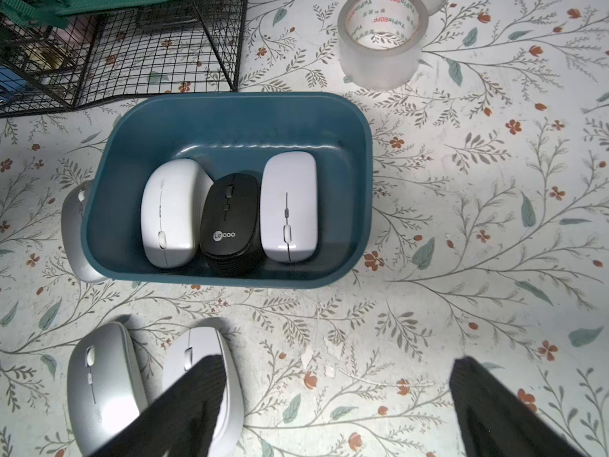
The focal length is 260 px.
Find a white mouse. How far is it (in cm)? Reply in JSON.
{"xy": [178, 184], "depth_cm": 26.1}
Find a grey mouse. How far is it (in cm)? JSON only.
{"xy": [107, 400], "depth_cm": 22.0}
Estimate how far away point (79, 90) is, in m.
0.343
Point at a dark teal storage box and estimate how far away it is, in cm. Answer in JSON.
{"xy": [227, 130], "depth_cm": 28.6}
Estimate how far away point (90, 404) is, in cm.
22.0
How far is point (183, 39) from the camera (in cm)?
36.1
